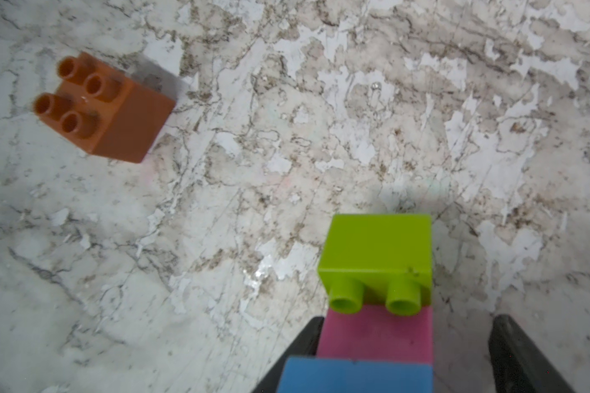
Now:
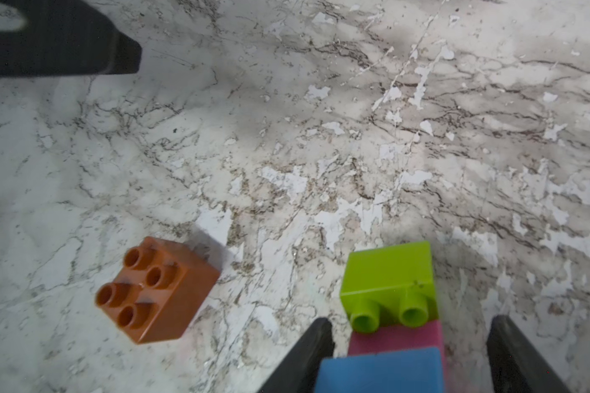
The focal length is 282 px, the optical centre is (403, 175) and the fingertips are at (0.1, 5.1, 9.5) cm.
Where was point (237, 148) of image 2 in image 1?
out of view
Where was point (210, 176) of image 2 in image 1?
[153, 4]
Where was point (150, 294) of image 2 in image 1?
[94, 106]
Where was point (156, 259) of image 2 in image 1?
[96, 72]
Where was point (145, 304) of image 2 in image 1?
[91, 117]
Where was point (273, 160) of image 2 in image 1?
out of view
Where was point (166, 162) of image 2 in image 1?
out of view
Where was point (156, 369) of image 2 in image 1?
[120, 191]
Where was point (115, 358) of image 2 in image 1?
[76, 183]
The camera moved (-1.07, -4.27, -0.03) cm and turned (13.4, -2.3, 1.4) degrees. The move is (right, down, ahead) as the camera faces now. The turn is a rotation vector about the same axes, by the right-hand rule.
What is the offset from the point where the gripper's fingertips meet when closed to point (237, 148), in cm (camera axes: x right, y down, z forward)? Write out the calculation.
In image 1: out of view, so can't triangulate
Estimated depth ≈ 16.6 cm
Right of the camera = (x − centre x) × depth ÷ focal length = (237 − 403) × 16.6 ÷ 282 = -9.8 cm
Down from the camera = (y − centre y) × depth ÷ focal length = (148 − 175) × 16.6 ÷ 282 = -1.6 cm
Offset = (right, down, depth) − fingertips = (-9.8, -1.6, 16.6) − (0.1, 5.1, 9.5) = (-9.9, -6.7, 7.1) cm
Would closing now pinch that exact spot? no
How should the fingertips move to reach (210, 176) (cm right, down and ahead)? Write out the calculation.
In image 1: (153, 4)
Lens distortion: small, but non-square pixels can throw off triangulation
Estimated depth ≈ 16.2 cm
Right of the camera = (x − centre x) × depth ÷ focal length = (210 − 403) × 16.2 ÷ 282 = -11.1 cm
Down from the camera = (y − centre y) × depth ÷ focal length = (176 − 175) × 16.2 ÷ 282 = 0.1 cm
Offset = (right, down, depth) − fingertips = (-11.1, 0.1, 16.2) − (0.1, 5.1, 9.5) = (-11.2, -5.0, 6.7) cm
Would closing now pinch that exact spot? no
